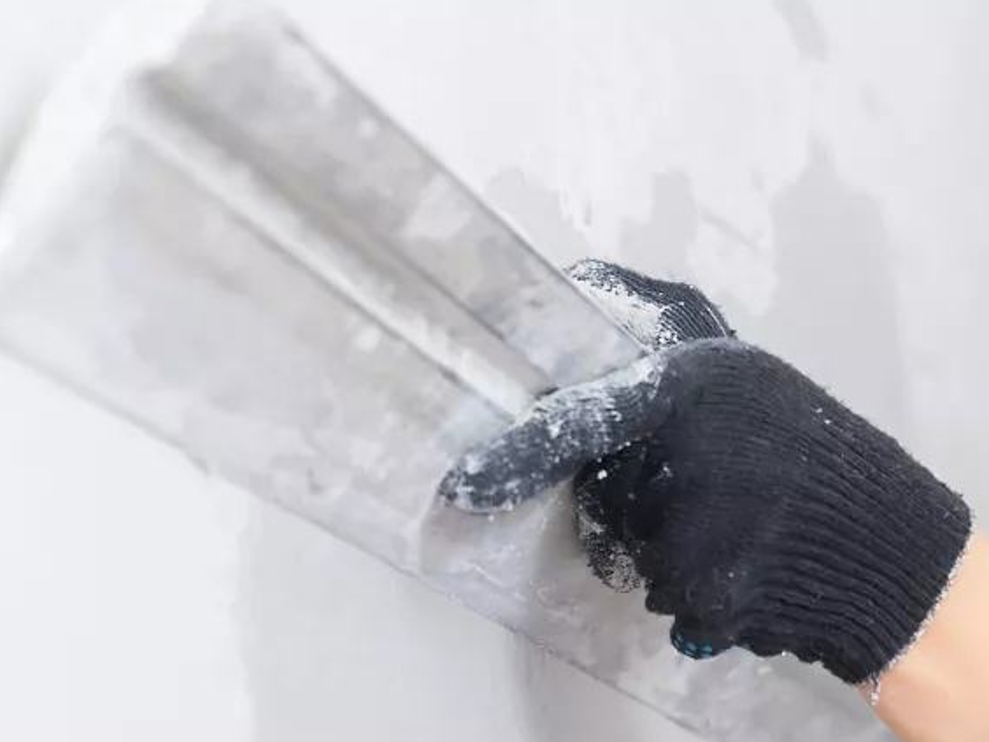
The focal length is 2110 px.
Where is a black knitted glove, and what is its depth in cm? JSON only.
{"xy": [732, 492], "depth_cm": 62.3}
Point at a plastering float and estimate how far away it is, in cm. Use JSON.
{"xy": [355, 349], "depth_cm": 59.1}
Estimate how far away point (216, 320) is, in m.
0.566
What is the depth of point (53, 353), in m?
0.546
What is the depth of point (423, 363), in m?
0.604
